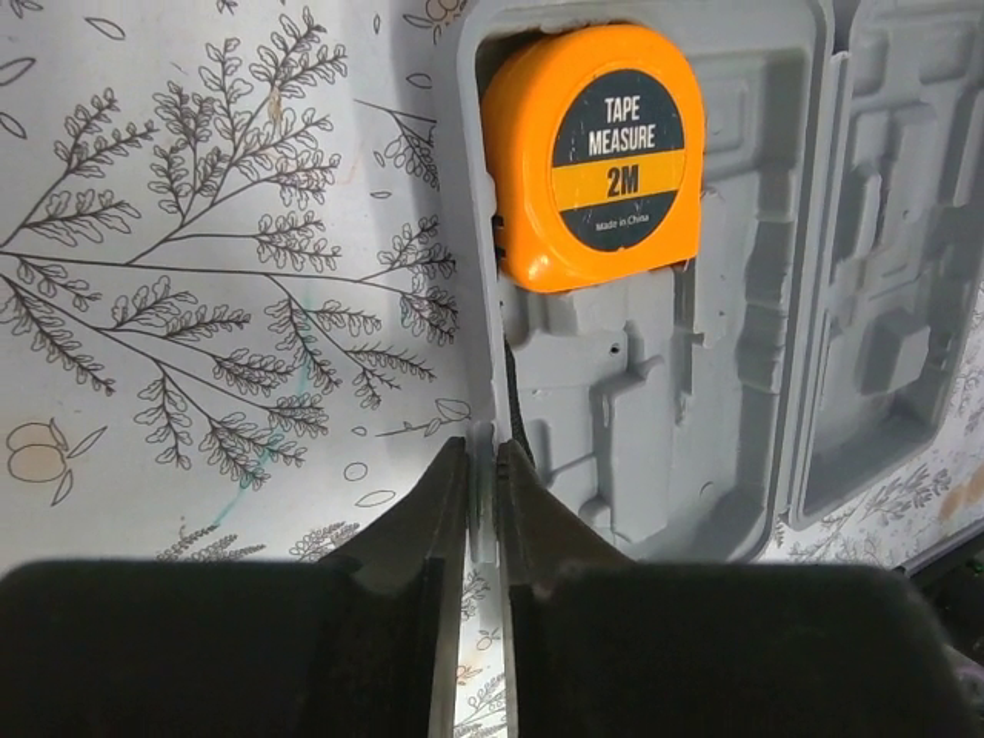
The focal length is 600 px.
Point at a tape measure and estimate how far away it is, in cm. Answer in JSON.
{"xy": [592, 114], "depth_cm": 13.0}
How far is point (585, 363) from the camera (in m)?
0.174
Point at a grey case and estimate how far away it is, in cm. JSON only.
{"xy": [704, 398], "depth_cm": 21.5}
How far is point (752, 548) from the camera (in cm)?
23.5
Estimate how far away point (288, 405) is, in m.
0.145
